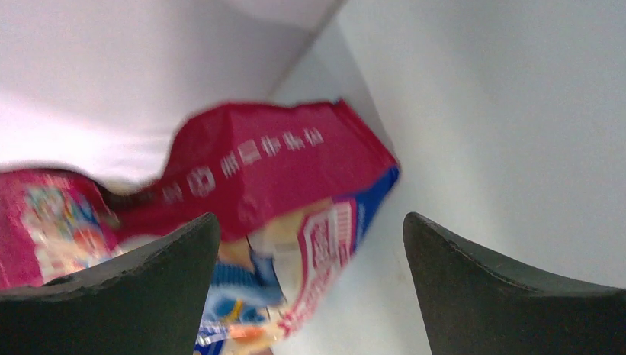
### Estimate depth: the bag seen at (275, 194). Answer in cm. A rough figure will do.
Depth: 25 centimetres.

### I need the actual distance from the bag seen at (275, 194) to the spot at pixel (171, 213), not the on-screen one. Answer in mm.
Roughly 77 millimetres in a straight line.

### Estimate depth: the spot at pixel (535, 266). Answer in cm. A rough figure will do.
The camera is 20 centimetres from the spot at pixel (535, 266).

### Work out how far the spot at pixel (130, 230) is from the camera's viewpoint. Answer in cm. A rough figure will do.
Around 22 centimetres.

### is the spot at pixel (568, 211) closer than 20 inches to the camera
yes

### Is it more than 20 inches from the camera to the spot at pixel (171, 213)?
no

